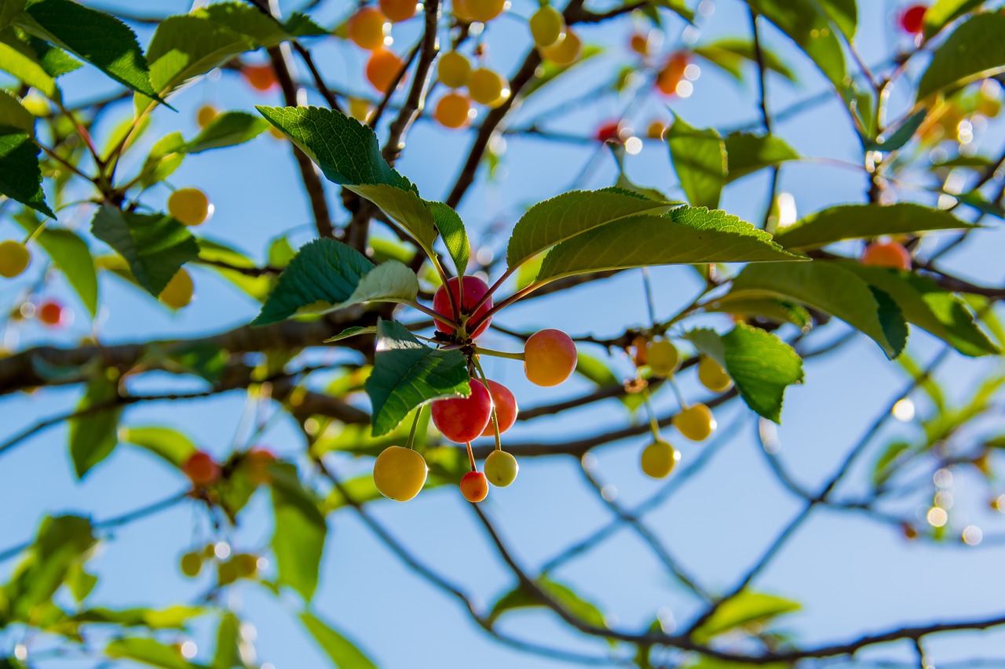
Query: How far from the camera would you say the red cherry located at (463, 414) is? Tell me briefly.
Result: 35.8 centimeters from the camera.
Query: How far from the camera would you say the cluster of cherries located at (480, 401) is? Tell me briefly.
Result: 36.1 centimeters from the camera.
Query: How far from the camera would you say the green leaf located at (663, 243) is? Tell me briefly.
Result: 36.2 centimeters from the camera.
